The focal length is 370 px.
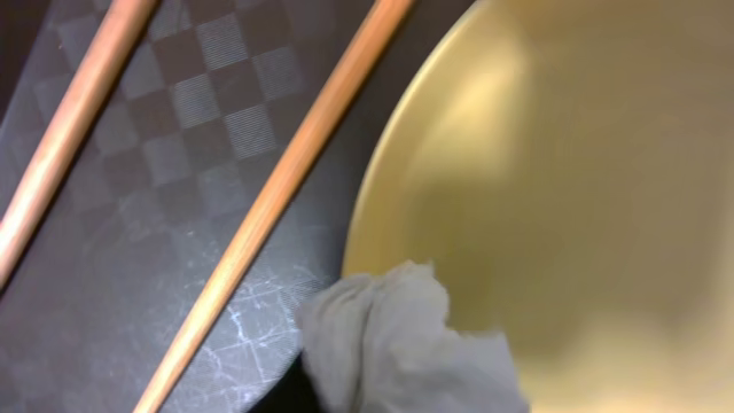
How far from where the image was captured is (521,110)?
0.338 feet

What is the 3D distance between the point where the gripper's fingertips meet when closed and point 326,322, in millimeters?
18

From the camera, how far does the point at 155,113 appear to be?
0.104 metres

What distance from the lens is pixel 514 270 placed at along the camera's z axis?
0.364 feet

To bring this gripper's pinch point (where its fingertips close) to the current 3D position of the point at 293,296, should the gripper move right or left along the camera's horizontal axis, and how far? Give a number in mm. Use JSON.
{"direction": "left", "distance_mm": 20}

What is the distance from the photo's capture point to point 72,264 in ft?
0.362

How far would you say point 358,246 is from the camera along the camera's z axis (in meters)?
0.099

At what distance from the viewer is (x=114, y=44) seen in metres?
0.102

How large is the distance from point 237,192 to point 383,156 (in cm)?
4.2

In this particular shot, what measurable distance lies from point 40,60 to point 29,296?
0.070 m

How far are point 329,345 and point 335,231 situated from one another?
0.035 m

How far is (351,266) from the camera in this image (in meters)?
0.099

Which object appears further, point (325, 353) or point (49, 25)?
point (49, 25)

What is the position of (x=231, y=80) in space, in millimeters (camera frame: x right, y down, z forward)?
(-36, -34, 102)

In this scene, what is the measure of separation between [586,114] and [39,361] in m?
0.179

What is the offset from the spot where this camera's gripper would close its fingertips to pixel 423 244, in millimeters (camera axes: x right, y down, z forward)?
(17, -23, 12)

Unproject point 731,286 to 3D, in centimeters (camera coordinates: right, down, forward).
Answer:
(10.3, 2.3, 10.3)

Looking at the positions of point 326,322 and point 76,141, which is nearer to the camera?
point 326,322

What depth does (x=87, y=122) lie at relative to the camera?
4.15 inches

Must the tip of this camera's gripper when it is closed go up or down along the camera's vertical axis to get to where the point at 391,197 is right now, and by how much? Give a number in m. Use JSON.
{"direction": "up", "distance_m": 0.037}

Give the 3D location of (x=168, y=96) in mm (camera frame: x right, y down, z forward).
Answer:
(-55, -30, 103)

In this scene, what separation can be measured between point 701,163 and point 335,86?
104 mm

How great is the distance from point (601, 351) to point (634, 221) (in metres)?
0.040

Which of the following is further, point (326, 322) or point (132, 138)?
point (132, 138)

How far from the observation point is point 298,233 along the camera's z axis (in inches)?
4.13
